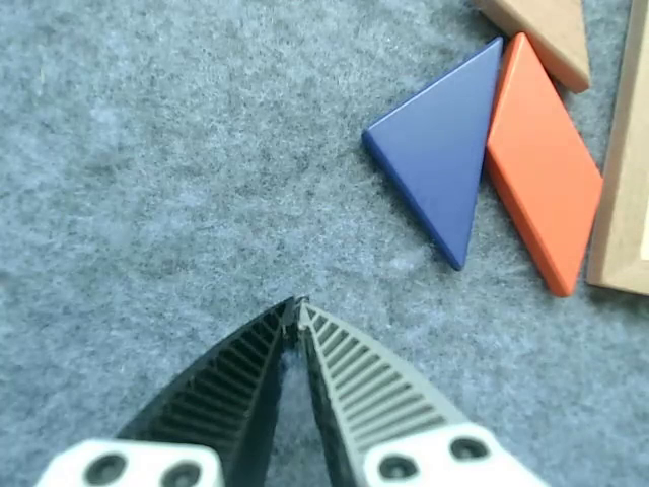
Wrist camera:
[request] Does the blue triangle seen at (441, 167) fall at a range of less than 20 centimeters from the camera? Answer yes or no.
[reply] yes
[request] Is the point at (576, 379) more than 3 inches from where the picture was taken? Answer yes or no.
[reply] yes
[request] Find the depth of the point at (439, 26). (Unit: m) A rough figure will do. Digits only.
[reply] 0.13
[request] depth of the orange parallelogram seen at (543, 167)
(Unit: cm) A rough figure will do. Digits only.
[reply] 13
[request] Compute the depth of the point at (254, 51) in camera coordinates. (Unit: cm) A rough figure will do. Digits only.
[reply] 13
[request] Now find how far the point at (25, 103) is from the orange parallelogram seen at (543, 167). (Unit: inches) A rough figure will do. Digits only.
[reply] 6
